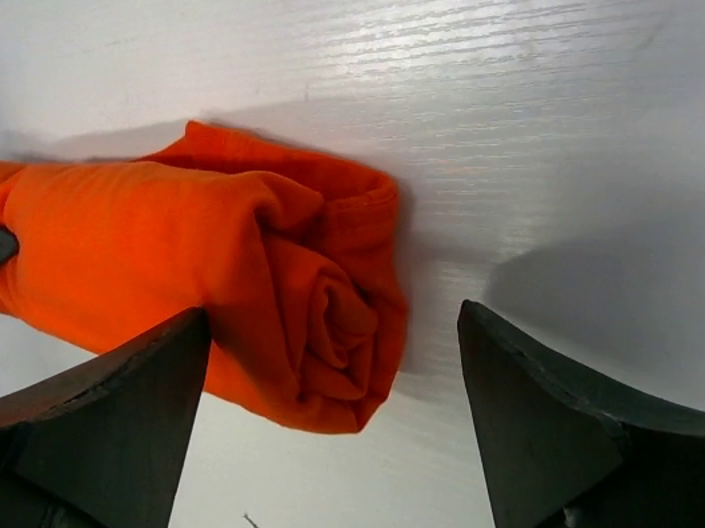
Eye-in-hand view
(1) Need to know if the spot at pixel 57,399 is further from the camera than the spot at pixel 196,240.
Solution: no
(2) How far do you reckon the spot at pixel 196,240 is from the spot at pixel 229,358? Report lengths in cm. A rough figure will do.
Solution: about 4 centimeters
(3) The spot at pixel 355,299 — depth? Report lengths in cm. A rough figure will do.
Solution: about 15 centimeters
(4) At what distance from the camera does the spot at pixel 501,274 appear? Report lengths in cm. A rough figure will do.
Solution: about 15 centimeters
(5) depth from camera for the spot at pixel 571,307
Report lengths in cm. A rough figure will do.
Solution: about 14 centimeters
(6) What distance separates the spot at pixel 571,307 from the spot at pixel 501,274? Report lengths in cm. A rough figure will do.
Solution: about 2 centimeters
